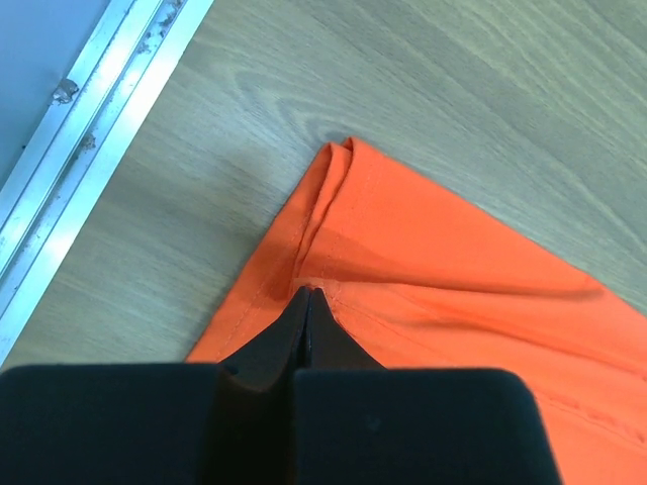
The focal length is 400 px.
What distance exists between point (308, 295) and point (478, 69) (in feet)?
0.528

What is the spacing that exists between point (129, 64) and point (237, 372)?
187 mm

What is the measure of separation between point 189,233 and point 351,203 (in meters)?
0.082

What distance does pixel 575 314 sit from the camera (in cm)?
24.5

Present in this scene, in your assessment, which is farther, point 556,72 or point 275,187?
point 556,72

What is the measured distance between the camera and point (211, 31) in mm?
179

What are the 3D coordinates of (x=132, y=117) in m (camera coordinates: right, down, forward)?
(-0.091, -0.061, 0.185)

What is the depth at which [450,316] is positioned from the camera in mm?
230

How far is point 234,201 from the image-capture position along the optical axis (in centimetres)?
19.4

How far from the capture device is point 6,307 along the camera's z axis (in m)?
0.195

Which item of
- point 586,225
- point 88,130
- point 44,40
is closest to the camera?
point 44,40

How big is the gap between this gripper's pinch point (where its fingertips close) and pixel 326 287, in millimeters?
58

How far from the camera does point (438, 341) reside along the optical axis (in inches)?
9.01

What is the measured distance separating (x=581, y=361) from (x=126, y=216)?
0.282 m

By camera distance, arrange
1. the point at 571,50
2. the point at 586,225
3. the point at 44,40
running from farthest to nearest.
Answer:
the point at 586,225 → the point at 571,50 → the point at 44,40

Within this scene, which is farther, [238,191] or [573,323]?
[573,323]

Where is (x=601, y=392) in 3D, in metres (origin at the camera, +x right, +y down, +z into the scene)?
(0.185, 0.097, 0.264)

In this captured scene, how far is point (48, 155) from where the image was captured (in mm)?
197

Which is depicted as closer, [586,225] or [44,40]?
[44,40]

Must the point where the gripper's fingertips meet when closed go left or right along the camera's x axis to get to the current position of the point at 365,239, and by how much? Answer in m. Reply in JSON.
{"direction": "right", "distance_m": 0.026}

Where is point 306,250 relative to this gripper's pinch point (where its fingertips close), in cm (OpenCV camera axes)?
(-0.4, -1.5, 5.3)

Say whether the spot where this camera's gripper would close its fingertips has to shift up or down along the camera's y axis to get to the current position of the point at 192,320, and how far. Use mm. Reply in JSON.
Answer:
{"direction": "down", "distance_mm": 21}

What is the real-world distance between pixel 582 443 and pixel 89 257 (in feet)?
1.074

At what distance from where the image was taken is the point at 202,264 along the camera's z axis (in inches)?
7.73

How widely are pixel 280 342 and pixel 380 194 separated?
131 mm

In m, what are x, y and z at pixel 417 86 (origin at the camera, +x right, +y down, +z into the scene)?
(0.047, -0.084, 0.204)

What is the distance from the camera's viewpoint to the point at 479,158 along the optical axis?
21.9 centimetres
